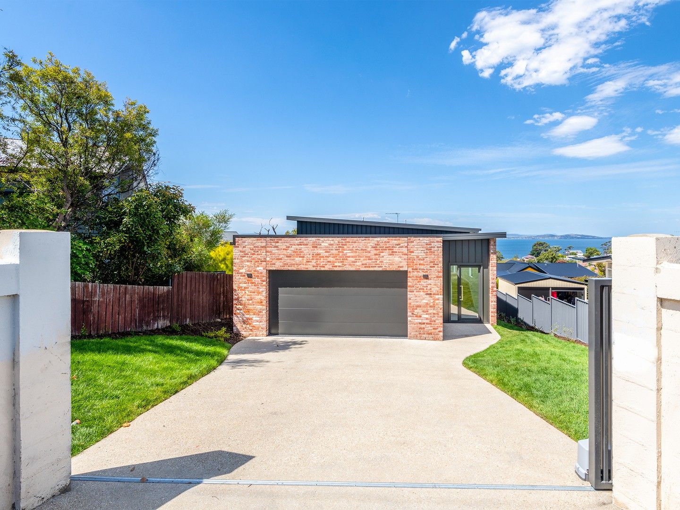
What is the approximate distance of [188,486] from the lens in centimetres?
341

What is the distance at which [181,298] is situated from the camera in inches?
453

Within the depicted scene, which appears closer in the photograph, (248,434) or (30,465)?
(30,465)

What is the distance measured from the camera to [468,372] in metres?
7.76

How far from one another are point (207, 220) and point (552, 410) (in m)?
22.1

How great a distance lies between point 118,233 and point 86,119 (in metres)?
4.05

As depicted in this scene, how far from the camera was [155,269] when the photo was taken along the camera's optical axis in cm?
1091

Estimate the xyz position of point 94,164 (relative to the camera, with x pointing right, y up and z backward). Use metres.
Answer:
(-7.92, 2.93, -11.86)

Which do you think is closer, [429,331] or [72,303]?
[72,303]

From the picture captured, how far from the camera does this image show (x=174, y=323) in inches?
443

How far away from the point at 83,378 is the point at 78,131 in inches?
350

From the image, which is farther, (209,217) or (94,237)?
(209,217)

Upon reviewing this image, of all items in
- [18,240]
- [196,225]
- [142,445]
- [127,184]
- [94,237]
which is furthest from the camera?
[196,225]

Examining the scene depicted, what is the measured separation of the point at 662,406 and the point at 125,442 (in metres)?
5.34

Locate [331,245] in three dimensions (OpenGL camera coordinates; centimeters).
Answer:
(-25, 29, -1115)

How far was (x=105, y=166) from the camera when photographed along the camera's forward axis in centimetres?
1231

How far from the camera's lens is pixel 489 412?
17.9 ft

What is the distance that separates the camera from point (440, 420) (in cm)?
512

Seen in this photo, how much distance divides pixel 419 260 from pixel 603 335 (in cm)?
772

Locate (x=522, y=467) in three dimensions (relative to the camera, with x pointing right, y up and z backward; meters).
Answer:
(1.89, -2.20, -3.80)

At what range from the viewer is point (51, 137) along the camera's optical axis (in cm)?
1141

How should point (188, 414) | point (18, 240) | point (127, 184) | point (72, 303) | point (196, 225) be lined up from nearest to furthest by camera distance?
point (18, 240) < point (188, 414) < point (72, 303) < point (127, 184) < point (196, 225)

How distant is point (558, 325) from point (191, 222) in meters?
20.0
